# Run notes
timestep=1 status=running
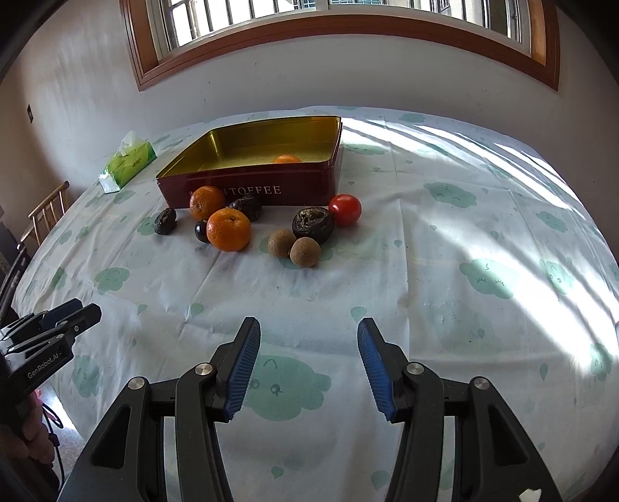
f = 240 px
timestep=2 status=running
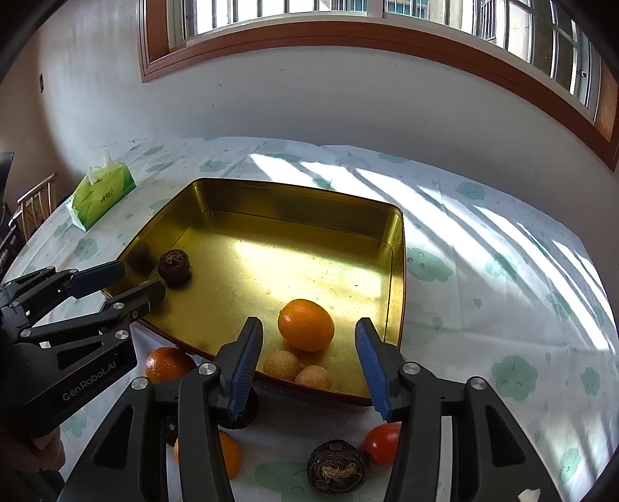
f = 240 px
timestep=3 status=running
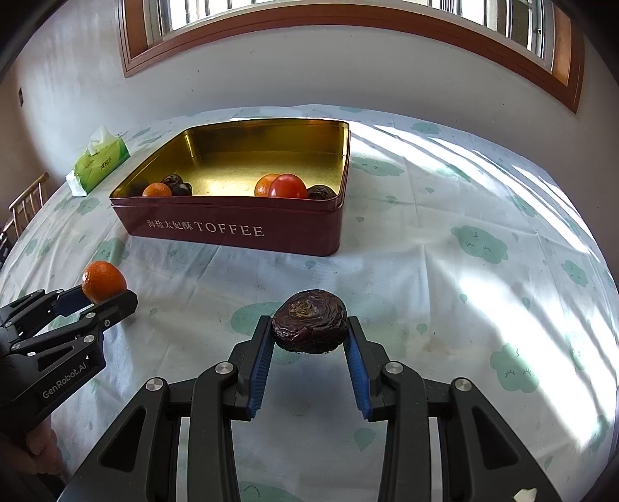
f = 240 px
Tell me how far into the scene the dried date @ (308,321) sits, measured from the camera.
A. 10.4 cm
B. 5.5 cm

A.

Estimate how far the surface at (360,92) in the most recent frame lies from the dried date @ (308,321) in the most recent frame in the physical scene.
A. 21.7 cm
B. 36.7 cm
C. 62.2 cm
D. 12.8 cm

C.

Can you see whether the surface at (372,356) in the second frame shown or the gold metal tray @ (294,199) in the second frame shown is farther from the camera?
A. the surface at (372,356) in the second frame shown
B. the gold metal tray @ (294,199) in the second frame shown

B.

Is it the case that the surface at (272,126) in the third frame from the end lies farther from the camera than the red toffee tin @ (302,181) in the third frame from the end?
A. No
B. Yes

B.

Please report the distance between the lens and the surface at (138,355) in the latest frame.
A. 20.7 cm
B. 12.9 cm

B.

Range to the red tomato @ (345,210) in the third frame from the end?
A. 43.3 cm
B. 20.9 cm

B.

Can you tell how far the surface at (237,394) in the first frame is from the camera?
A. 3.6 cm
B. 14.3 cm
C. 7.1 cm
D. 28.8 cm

C.

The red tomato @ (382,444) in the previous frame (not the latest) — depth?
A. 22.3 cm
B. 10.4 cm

B.

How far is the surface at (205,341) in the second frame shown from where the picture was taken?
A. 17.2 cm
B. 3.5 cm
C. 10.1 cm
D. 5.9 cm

A.

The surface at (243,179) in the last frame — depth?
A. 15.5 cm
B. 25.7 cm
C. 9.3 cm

B.

